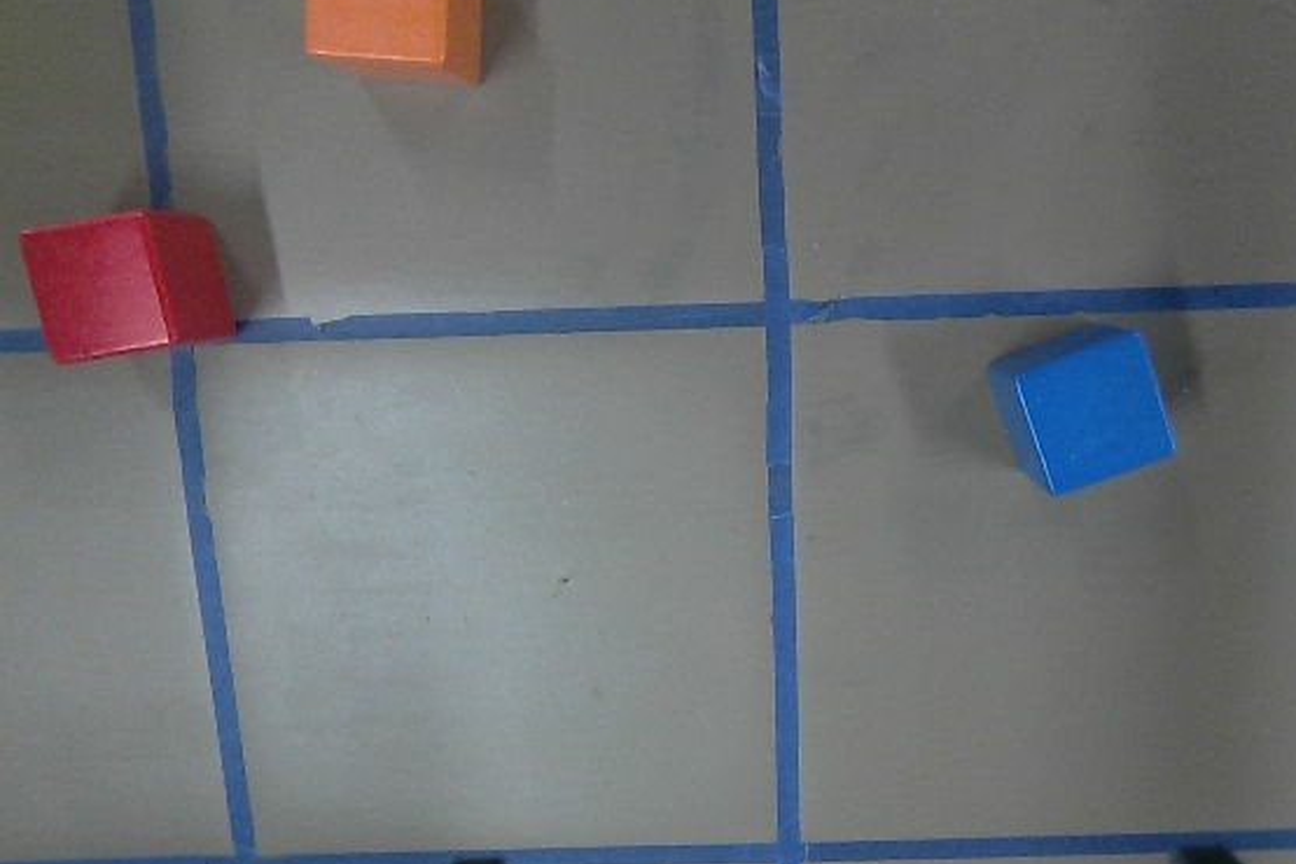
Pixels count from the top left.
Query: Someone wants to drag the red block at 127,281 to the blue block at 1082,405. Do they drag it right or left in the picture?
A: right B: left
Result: A: right
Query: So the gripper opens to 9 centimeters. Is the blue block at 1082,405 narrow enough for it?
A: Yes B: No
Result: A: Yes
